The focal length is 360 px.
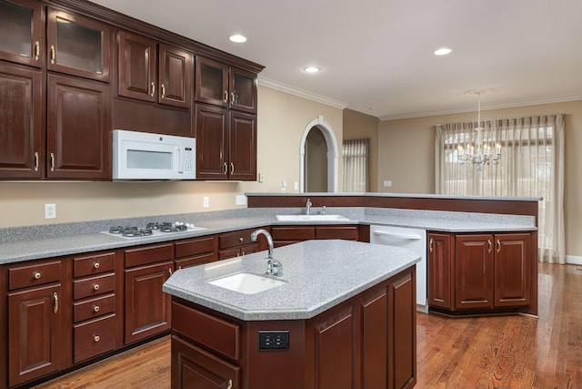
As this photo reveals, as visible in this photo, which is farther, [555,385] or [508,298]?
[508,298]

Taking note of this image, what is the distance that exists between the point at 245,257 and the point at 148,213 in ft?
5.76

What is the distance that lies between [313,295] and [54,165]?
2150mm

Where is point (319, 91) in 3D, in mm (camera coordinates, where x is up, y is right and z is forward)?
(1496, 417, 5223)

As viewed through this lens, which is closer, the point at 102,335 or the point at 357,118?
the point at 102,335

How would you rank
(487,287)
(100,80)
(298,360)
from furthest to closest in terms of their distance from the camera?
(487,287) → (100,80) → (298,360)

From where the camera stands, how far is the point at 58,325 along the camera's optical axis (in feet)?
7.61

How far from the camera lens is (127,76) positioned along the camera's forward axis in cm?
289

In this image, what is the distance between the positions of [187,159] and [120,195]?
676 mm

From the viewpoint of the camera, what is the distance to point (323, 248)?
7.92ft

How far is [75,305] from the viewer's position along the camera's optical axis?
7.87 ft

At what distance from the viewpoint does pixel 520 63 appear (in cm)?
399

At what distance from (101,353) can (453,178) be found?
6.22 meters

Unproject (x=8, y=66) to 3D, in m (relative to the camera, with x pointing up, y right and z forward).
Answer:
(0.82, -1.80, 2.28)

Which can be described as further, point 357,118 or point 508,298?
point 357,118

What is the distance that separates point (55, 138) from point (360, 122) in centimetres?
612

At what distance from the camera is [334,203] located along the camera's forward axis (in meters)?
4.66

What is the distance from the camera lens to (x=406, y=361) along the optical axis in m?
2.06

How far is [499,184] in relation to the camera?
6.22 metres

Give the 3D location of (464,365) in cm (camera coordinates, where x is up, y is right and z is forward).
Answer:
(-123, 124, 258)

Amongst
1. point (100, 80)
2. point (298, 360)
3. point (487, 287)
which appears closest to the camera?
point (298, 360)

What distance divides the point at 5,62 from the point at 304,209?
3241 millimetres

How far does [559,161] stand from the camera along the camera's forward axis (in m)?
5.69
